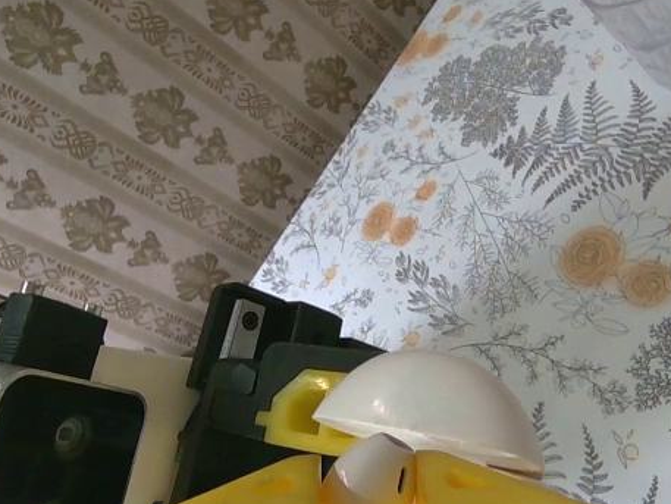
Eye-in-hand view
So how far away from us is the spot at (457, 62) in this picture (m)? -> 0.541 m
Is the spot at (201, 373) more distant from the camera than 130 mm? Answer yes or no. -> yes
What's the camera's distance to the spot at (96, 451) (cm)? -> 12.9 cm
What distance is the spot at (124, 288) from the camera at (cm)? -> 67.9 cm
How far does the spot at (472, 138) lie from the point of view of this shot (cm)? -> 47.4 cm
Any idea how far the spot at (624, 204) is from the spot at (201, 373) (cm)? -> 27.7 cm
